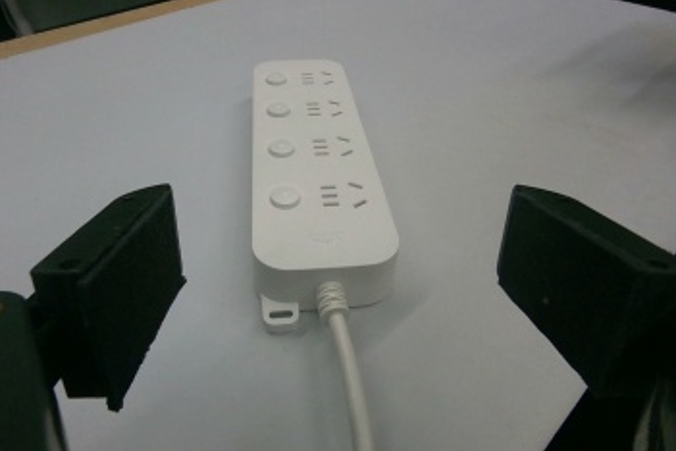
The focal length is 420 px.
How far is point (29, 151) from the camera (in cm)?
29.3
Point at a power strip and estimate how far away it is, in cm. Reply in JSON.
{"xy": [324, 232], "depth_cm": 19.4}
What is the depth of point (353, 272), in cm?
18.2
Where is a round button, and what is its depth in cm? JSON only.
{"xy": [286, 197], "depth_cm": 20.7}
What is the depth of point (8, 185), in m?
0.27
